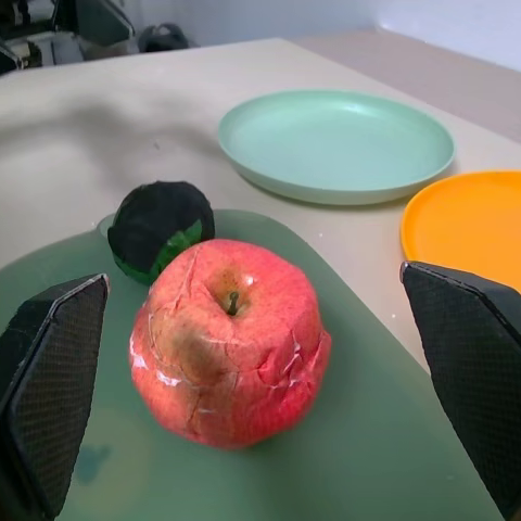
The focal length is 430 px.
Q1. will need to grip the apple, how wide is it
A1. I'd say 7.5 centimetres.

